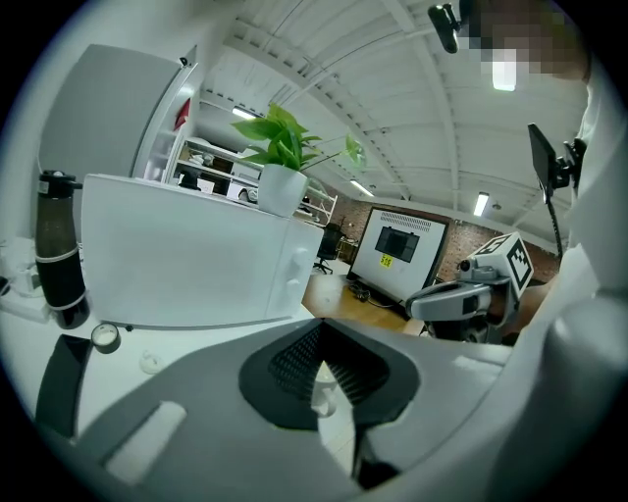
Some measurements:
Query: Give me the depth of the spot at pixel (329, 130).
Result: 2.46 metres
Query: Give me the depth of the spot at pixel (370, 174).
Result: 3.79 metres
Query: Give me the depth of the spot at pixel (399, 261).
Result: 0.66 metres
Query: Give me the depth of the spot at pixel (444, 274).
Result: 3.39 metres
